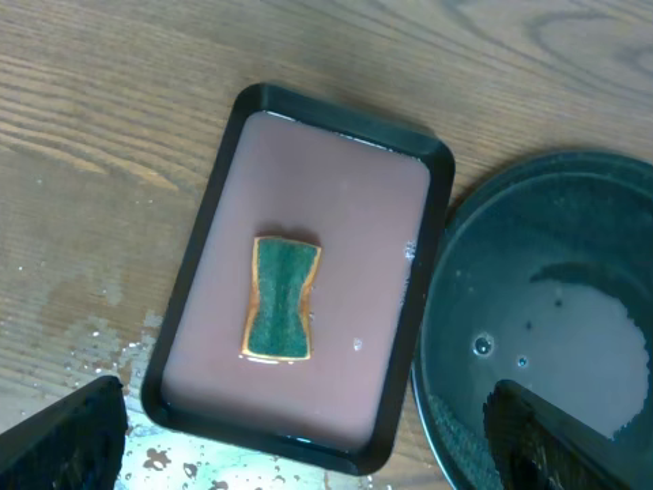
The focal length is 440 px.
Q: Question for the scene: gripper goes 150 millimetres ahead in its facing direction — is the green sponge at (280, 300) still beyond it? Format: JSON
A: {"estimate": true}
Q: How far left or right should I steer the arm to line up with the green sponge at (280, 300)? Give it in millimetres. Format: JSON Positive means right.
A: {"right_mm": -20}
